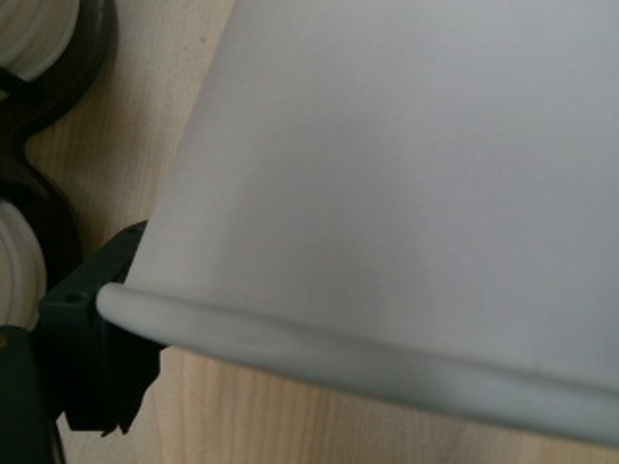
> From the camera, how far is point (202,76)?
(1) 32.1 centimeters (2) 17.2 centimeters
2
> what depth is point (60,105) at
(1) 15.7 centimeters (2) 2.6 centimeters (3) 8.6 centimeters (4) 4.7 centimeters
1
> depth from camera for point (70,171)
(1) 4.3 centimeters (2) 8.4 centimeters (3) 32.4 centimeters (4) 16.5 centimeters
4
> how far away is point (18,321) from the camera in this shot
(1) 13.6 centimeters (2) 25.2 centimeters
1
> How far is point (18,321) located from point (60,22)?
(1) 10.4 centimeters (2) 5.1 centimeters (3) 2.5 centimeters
1
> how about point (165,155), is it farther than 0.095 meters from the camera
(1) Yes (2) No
1
